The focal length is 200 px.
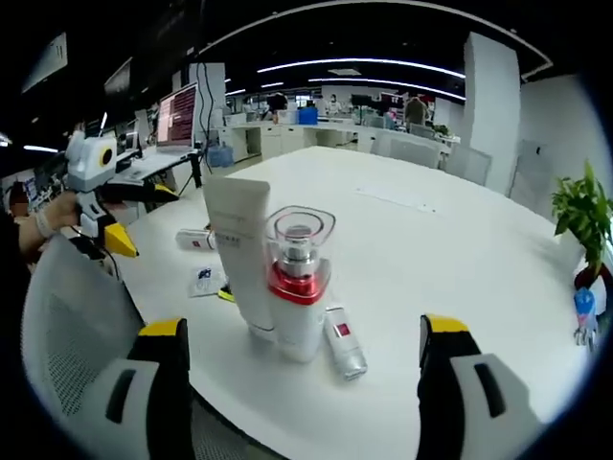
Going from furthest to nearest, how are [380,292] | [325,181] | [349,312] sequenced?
[325,181]
[380,292]
[349,312]

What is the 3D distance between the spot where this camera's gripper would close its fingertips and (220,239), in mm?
89

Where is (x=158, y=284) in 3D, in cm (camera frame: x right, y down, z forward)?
(-24.5, 9.2, 26.5)

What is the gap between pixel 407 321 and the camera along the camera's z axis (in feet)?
0.722

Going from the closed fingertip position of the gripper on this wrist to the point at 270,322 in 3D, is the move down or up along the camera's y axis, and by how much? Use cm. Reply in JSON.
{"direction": "down", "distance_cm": 3.2}

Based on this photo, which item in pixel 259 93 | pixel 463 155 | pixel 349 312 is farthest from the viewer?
pixel 259 93

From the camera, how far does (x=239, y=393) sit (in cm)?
14.8

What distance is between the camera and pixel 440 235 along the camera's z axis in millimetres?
379

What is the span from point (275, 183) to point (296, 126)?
2203 mm

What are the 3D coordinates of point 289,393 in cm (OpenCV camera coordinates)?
(-1.5, 16.5, 15.3)

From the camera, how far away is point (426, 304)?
23.8cm

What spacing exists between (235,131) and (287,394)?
3797 millimetres

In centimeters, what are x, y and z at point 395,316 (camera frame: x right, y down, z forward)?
(11.9, 11.5, 22.9)

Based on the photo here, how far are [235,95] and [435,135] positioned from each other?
4.891 meters

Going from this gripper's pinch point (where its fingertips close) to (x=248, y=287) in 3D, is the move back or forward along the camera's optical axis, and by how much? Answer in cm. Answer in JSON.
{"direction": "forward", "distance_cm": 2.5}

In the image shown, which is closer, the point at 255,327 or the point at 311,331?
the point at 311,331

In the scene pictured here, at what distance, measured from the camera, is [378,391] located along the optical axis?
0.148 m

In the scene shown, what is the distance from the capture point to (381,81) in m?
3.853

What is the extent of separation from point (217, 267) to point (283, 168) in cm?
54.6

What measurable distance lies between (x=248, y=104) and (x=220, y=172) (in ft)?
9.126

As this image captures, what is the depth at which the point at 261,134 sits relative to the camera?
9.245 feet

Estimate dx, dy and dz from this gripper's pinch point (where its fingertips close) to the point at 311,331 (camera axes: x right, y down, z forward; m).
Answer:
(-0.006, 0.025, 0.017)

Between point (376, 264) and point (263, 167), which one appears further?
point (263, 167)

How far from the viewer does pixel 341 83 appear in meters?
4.245

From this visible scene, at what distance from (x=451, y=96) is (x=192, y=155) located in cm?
577.0

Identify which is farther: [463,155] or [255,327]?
[463,155]

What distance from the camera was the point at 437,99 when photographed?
3394mm
